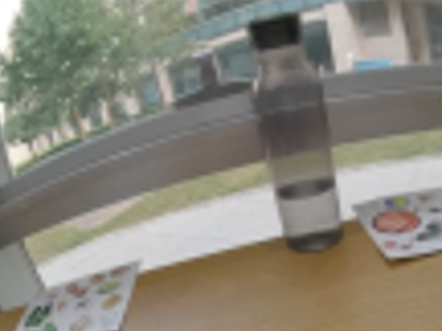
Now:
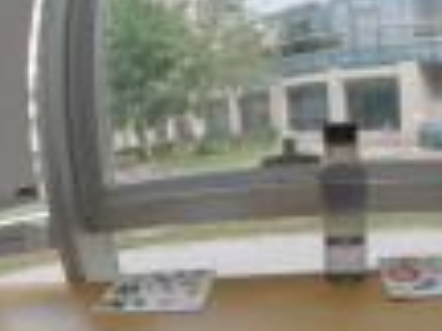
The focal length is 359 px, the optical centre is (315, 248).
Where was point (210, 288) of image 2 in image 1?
[133, 291]
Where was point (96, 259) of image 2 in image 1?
[9, 279]
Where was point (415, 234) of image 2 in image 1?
[391, 167]
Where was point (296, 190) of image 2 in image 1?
[225, 131]
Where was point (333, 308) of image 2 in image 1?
[308, 293]
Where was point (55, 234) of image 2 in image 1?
out of view
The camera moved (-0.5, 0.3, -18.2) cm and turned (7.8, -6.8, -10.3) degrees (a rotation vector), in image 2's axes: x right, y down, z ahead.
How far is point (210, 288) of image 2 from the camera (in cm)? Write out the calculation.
Match in image 1: (133, 291)
Lens distortion: too large to triangulate
Depth: about 58.6 cm
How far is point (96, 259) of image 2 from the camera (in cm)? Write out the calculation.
Match in image 1: (9, 279)
Lens distortion: too large to triangulate
Depth: about 68.4 cm
